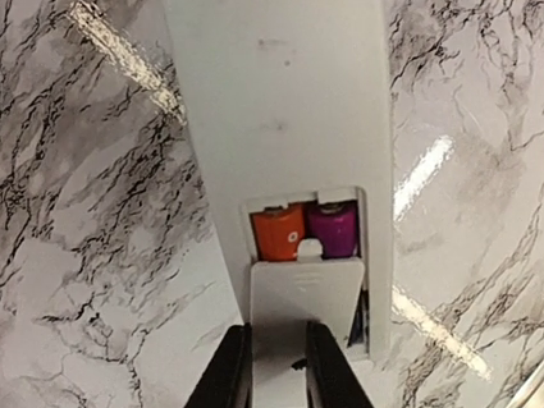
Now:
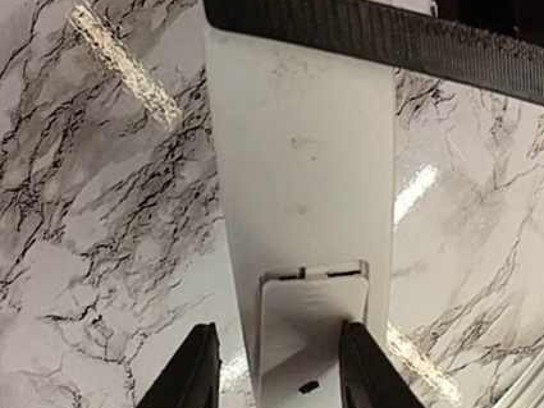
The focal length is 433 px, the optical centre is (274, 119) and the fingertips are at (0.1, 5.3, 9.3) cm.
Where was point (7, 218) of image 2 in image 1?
out of view
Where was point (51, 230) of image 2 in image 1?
[40, 226]
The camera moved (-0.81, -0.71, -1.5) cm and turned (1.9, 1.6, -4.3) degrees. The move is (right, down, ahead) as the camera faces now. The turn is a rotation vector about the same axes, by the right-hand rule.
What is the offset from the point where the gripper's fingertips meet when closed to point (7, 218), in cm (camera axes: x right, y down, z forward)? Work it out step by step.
In image 1: out of view, so can't triangulate
Estimated depth ≈ 17.5 cm
Right of the camera ≈ -12.7 cm
Down from the camera ≈ 4.7 cm
Offset = (right, down, depth) - fingertips = (-12.7, 4.7, 17.5) - (0.1, 5.3, 9.3) = (-12.8, -0.6, 8.2) cm
Between the fingers? no
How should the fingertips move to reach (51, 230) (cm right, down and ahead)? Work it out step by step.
In image 1: (40, 226)
Lens distortion: too large to triangulate
Estimated depth ≈ 17.9 cm
Right of the camera ≈ -10.4 cm
Down from the camera ≈ 5.2 cm
Offset = (right, down, depth) - fingertips = (-10.4, 5.2, 17.9) - (0.1, 5.3, 9.3) = (-10.5, -0.1, 8.6) cm
Between the fingers? no
